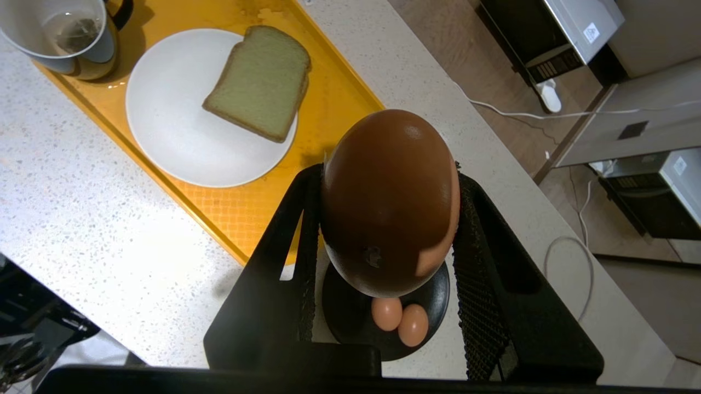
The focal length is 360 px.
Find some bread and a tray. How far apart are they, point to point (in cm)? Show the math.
Bread: at (260, 81), depth ≈ 43.6 cm
Tray: at (241, 210), depth ≈ 45.6 cm
Difference across the image ≈ 16.1 cm
Depth difference = 45.6 − 43.6 = 2.0 cm
Total distance = √(difference across the image² + depth difference²) = √(16.1² + 2.0²) = 16.2 cm
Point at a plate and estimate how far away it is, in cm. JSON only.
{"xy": [175, 126], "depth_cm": 43.6}
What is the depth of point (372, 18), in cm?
50.9
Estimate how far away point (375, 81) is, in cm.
50.8
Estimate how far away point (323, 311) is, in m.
0.45
